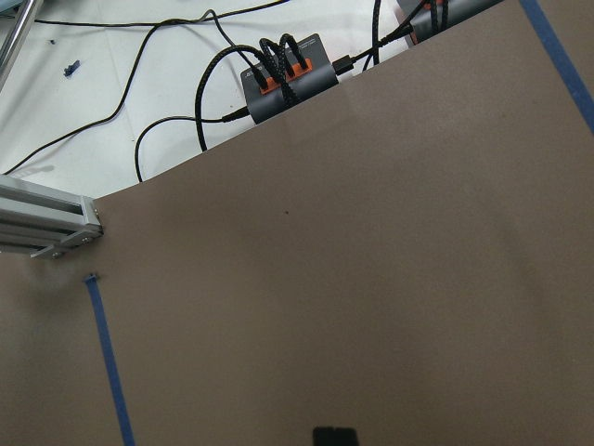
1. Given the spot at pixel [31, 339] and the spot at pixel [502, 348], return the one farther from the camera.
the spot at pixel [31, 339]
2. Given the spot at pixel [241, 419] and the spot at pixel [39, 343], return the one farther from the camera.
the spot at pixel [39, 343]
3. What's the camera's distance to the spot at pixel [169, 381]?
13.3 inches
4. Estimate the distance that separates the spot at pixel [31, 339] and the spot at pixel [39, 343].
0.4 inches
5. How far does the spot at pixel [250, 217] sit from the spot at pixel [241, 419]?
5.9 inches
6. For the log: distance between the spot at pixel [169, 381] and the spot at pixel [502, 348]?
9.6 inches
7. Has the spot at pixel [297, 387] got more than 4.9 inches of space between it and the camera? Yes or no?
yes
